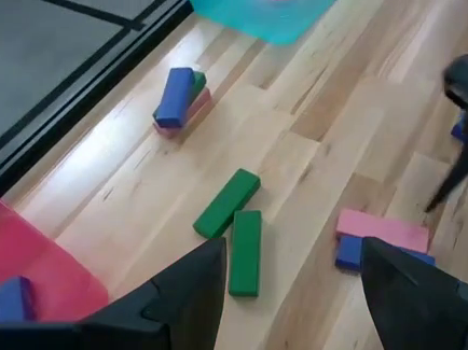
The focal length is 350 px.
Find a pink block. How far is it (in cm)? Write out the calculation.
Location: (405, 235)
Edge pixels: (337, 221), (427, 239)
Span in the image = √((427 − 337)² + (239 − 221)²) = 92 px
Physical span ≈ 7.4 cm
Distance from the camera = focal length × physical span ÷ span in the image = 350 × 7.4 ÷ 92 = 28.2 cm
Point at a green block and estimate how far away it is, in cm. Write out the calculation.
Location: (243, 185)
Edge pixels: (202, 235), (252, 174)
Span in the image = √((252 − 202)² + (235 − 174)²) = 79 px
Physical span ≈ 7.4 cm
Distance from the camera = focal length × physical span ÷ span in the image = 350 × 7.4 ÷ 79 = 32.8 cm
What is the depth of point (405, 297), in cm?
7.9
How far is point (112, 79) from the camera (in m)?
0.437
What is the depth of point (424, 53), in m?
0.416
